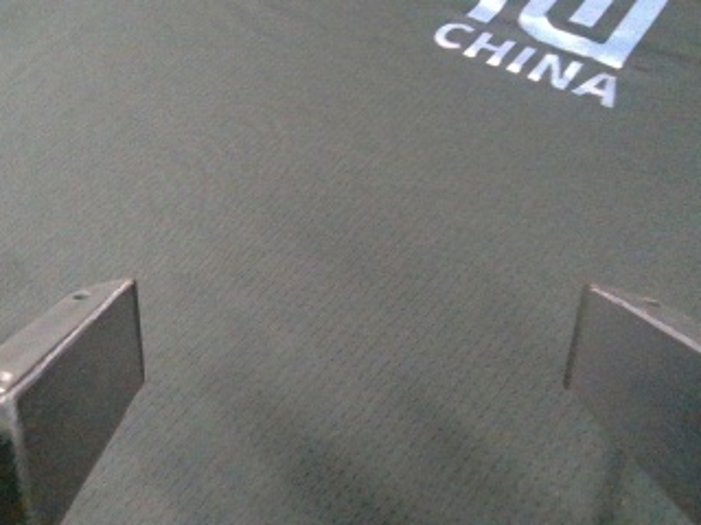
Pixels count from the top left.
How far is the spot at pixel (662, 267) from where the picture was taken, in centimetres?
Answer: 16 centimetres
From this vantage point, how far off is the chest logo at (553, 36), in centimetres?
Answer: 21 centimetres
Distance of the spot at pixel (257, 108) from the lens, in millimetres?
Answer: 195 millimetres
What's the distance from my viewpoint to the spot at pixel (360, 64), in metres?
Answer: 0.20 metres
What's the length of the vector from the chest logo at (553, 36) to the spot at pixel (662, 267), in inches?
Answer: 4 inches
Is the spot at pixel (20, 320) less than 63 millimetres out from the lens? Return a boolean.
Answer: false
